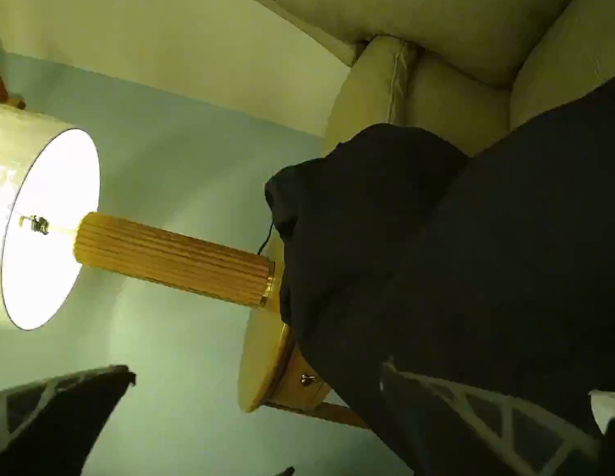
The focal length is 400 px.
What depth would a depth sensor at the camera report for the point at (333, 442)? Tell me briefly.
Looks like 44.4 in.

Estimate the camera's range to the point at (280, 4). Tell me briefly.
25.1 in from the camera.

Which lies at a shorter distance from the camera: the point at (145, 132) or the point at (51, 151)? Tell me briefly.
That would be the point at (51, 151).

